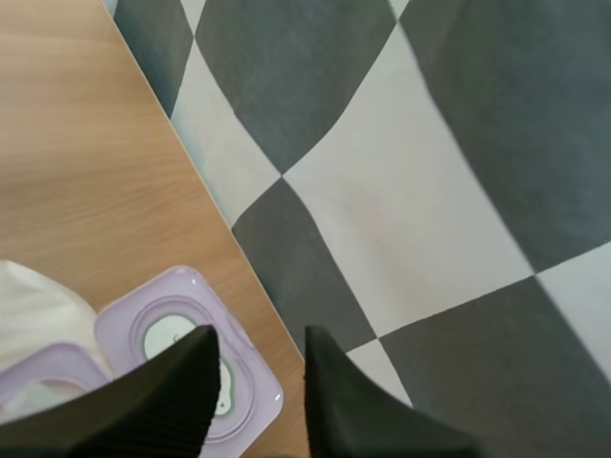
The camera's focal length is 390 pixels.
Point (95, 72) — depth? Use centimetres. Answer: about 38.6 cm
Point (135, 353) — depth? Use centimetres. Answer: about 20.7 cm
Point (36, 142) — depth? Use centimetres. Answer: about 31.7 cm
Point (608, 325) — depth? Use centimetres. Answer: about 15.5 cm
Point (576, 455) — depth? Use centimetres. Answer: about 18.3 cm
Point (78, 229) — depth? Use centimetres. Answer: about 30.1 cm
